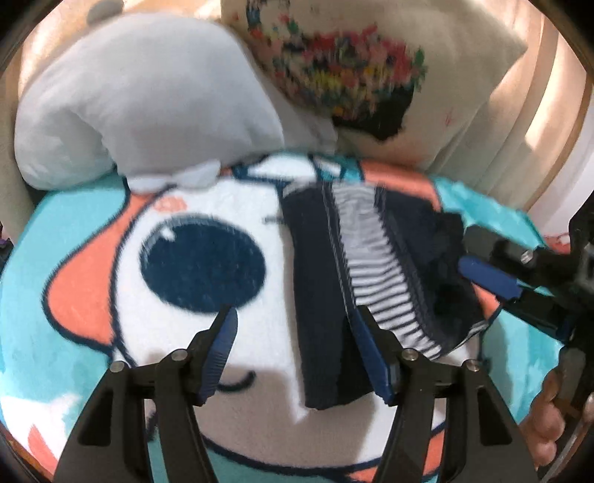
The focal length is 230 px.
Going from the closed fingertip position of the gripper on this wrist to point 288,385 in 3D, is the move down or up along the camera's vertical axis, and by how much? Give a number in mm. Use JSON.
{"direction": "down", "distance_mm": 47}

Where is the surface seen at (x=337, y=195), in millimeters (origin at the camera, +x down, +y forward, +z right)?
(-41, 167, 32)

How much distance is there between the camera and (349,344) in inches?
4.38

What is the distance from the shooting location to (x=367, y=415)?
0.11m

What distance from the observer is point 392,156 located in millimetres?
287

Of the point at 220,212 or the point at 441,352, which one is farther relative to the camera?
the point at 220,212

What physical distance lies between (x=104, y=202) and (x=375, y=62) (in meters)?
0.31

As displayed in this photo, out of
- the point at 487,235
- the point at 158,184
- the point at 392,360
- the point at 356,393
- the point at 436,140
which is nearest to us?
the point at 392,360

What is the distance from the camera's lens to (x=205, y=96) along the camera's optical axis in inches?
6.04

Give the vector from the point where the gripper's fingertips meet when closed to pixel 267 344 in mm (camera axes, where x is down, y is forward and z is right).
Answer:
(25, 3, -17)

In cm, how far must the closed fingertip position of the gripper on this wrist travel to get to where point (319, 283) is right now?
2.1

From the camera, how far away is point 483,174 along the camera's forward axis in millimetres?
348

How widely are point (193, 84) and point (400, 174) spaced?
28.7 cm

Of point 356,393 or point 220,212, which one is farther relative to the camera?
point 220,212

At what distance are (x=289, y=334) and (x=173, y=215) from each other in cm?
14.3

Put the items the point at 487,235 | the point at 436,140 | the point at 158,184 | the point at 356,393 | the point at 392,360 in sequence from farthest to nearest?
the point at 436,140
the point at 158,184
the point at 487,235
the point at 356,393
the point at 392,360

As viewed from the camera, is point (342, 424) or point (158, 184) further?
point (158, 184)

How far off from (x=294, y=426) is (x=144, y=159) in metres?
0.25

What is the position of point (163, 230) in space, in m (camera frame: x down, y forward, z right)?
(-0.016, 0.173, -0.113)

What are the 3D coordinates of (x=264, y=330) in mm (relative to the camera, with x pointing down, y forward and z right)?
(52, 139, -20)

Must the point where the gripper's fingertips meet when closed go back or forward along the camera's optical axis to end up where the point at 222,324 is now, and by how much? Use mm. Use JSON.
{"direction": "back", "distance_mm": 34}

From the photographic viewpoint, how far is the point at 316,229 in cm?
15.4

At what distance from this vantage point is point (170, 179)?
19.9 centimetres

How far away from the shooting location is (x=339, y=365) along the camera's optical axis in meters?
0.11

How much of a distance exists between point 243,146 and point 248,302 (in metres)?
0.16

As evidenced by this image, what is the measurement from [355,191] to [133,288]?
18.5cm

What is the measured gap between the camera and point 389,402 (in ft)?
0.20
